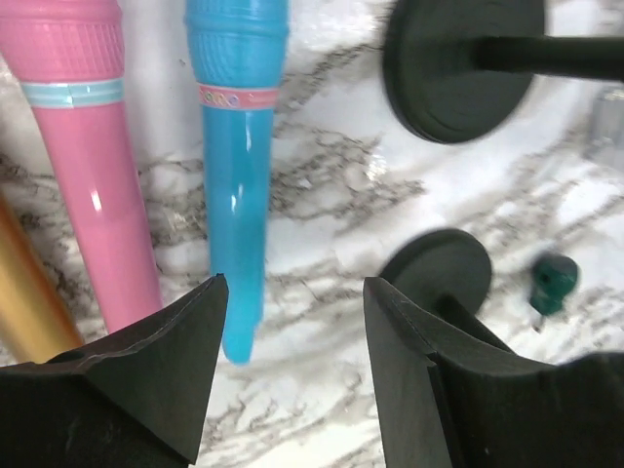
Which is safer from a crop that removes the bottom part of the photo, the gold microphone at [37, 329] or the pink microphone at [61, 46]?
=> the pink microphone
On a round trip from its current spot to the gold microphone at [37, 329] and back, does the gripper's outbound leg head left in the camera view?
=> yes
In an upside-down mirrored copy of this picture, flipped only top to bottom, which half holds the gold microphone at [37, 329]: right or left?
=> left
